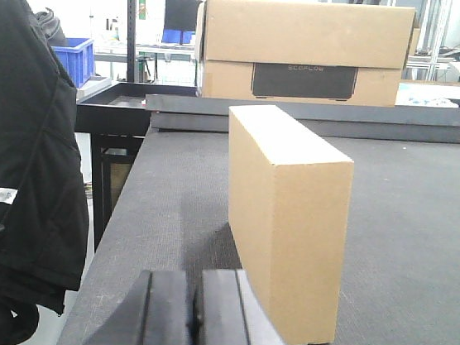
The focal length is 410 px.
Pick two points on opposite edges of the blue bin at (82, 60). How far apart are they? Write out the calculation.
Physical size: about 21.3 cm
Edges: (68, 38), (92, 76)
Size in the image = sqrt((92 - 68)^2 + (76 - 38)^2) = 45 px
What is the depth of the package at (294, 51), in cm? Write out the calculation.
Physical size: about 49.3 cm
Edges: (196, 46), (406, 57)
Size in the image = sqrt((406 - 196)^2 + (57 - 46)^2) = 210 px
Distance = focal length * physical size / size in the image = 410 * 49.3 / 210 = 96.3 cm
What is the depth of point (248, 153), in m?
0.372
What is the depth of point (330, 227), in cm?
29.6
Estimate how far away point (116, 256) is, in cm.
44.2
